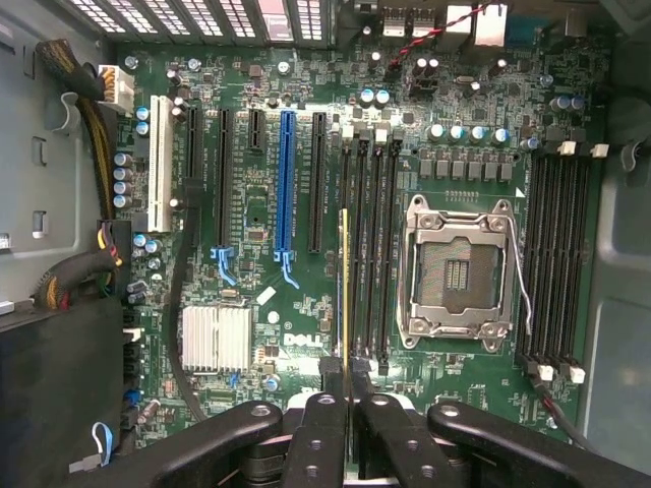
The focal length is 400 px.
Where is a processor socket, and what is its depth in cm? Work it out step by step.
Position in the image: (458, 259)
Edge pixels: (453, 338), (459, 213)
Size in pixels = √((459 - 453)² + (338 - 213)²) = 125 px
Real size ≈ 8.3 cm
Distance = focal length · real size / size in pixels = 400 · 8.3 / 125 = 26.6 cm
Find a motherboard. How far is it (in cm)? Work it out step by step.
Position in the image: (401, 165)
Edge pixels: (134, 244), (594, 236)
Size in pixels = √((594 - 134)² + (244 - 236)²) = 460 px
Real size ≈ 30.4 cm
Distance = focal length · real size / size in pixels = 400 · 30.4 / 460 = 26.4 cm
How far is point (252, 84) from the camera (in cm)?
26.2
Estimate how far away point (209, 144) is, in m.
0.265
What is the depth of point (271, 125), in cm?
26.3
